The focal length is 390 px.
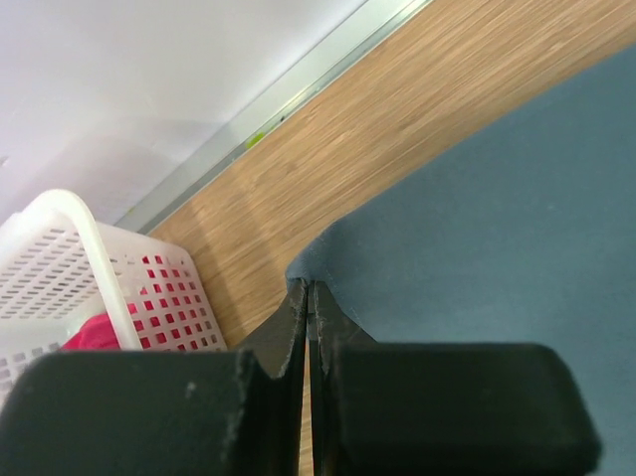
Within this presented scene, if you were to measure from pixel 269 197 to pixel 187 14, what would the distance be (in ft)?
0.404

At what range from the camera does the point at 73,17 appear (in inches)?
6.94

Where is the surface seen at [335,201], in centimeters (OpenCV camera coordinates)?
(1.2, -2.4, 25.9)

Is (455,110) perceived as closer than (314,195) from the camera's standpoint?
Yes

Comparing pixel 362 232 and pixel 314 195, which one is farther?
pixel 314 195

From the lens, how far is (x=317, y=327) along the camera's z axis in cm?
9.6

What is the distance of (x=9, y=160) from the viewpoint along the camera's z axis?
237mm

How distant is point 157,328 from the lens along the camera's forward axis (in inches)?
9.12

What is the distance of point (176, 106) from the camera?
0.262 meters

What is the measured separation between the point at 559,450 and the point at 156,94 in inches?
10.53

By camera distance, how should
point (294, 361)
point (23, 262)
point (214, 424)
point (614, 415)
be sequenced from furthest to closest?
point (23, 262) → point (614, 415) → point (294, 361) → point (214, 424)

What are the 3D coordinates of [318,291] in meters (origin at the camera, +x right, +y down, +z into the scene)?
(0.000, 0.018, 0.128)

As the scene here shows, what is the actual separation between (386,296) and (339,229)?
0.168ft

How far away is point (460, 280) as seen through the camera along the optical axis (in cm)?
21.9

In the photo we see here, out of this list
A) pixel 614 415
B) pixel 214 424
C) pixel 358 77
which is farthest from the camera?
pixel 358 77

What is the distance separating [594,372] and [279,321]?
0.184m

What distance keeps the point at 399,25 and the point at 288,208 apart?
5.36 inches

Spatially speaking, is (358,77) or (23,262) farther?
(23,262)

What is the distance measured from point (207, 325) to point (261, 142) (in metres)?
0.140

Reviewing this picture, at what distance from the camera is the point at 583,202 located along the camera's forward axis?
0.196 meters

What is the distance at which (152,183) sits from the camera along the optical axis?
0.337m

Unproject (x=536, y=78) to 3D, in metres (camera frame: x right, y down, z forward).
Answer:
(0.116, -0.085, 0.206)

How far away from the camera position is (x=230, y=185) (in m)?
0.298
